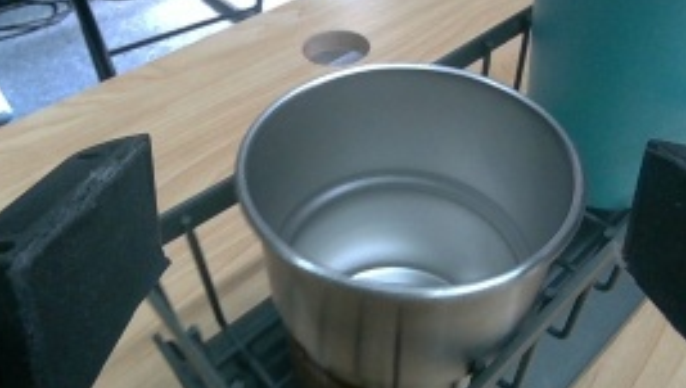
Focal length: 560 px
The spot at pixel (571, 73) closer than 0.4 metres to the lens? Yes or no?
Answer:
yes
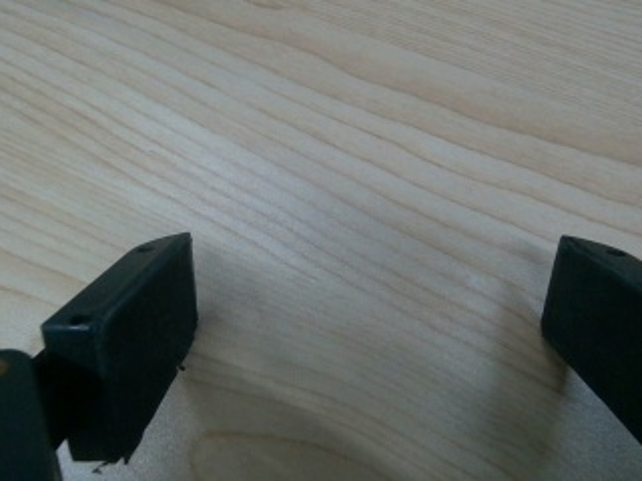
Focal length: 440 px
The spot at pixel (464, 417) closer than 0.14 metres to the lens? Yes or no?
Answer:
yes
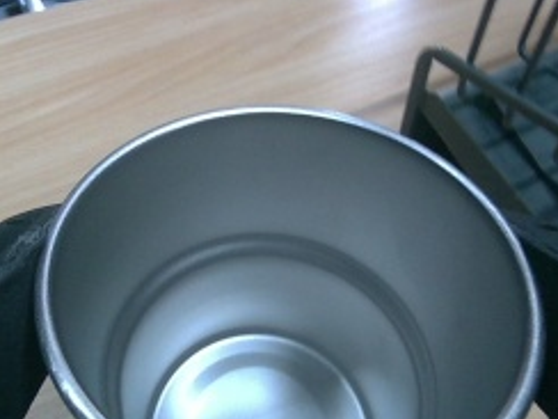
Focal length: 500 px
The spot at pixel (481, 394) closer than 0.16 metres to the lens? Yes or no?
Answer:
yes
